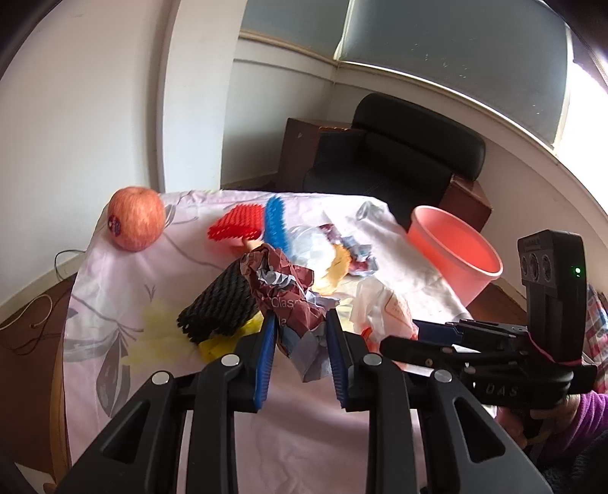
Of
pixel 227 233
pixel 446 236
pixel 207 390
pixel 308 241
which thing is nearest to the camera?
pixel 207 390

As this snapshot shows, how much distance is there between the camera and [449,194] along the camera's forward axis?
65.2cm

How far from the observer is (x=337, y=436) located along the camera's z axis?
14.3cm

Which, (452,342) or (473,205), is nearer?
(452,342)

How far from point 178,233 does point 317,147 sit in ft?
2.570

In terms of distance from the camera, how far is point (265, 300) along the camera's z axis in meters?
0.123

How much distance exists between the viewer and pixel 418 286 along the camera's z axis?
0.303 m

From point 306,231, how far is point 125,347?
210 millimetres

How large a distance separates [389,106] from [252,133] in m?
0.831

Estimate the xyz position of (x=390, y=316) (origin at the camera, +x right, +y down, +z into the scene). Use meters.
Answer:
(0.065, 0.043, 0.161)

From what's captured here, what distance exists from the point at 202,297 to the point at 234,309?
1.17 inches

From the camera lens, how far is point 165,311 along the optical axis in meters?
0.196

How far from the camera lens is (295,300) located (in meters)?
0.117

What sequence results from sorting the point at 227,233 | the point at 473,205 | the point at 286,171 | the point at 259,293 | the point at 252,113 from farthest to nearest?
the point at 252,113 → the point at 286,171 → the point at 473,205 → the point at 227,233 → the point at 259,293

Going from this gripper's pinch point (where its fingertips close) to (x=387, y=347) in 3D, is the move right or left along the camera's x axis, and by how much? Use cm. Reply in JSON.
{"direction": "right", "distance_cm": 6.0}

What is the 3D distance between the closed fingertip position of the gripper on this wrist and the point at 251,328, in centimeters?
4.9

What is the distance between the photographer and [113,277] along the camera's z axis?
0.204 m

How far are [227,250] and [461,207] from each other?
0.741 metres

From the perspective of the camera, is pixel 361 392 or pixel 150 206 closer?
pixel 361 392

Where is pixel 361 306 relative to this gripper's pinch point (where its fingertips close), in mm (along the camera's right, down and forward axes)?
(46, 3, 44)

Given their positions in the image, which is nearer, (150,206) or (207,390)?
(207,390)

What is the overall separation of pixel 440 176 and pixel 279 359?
1207 millimetres

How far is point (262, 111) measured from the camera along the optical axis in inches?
45.93

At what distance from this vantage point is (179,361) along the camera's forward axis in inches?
6.48

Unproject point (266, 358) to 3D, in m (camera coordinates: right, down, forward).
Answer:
(-0.014, 0.040, 0.087)

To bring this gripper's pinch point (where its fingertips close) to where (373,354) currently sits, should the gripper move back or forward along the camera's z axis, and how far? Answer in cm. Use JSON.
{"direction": "back", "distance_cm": 5.0}

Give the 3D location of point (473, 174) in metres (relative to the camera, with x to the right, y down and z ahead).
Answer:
(0.904, -0.438, 0.935)
